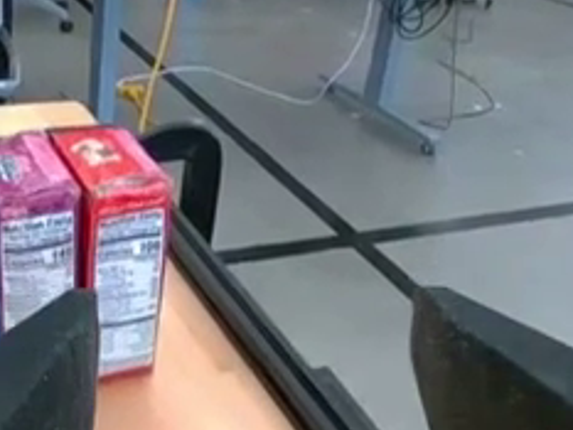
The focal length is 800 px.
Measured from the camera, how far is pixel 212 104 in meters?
3.151

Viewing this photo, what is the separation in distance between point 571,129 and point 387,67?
879 millimetres

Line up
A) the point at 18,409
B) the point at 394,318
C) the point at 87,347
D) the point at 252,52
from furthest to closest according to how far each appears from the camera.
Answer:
the point at 252,52
the point at 394,318
the point at 87,347
the point at 18,409

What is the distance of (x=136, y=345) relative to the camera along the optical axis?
420 mm

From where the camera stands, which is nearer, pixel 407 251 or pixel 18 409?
pixel 18 409

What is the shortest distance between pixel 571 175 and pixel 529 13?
94.07 inches

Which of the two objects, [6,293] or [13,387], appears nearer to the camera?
[13,387]

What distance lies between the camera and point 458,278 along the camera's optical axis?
7.452 ft

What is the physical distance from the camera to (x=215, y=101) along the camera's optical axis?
3179 millimetres

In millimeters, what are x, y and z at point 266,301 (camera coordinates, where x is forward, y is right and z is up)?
(2029, -58, -216)

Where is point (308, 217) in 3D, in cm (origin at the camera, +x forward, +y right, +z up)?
(244.7, 5.6, -0.6)

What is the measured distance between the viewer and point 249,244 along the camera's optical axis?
88.99 inches

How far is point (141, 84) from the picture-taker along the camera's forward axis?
10.176 ft

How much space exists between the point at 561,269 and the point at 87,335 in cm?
247.0

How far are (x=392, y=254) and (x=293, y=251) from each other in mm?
288

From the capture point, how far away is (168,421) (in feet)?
1.345

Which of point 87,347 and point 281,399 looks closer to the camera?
point 87,347

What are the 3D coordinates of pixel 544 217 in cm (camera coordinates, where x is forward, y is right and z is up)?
(270.0, 81.6, -0.4)

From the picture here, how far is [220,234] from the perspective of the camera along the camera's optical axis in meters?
2.277

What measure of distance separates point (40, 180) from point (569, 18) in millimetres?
5288

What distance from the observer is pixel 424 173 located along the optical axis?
9.415 feet

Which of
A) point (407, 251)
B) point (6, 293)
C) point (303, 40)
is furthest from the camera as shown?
point (303, 40)

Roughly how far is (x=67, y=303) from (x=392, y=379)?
70.86 inches
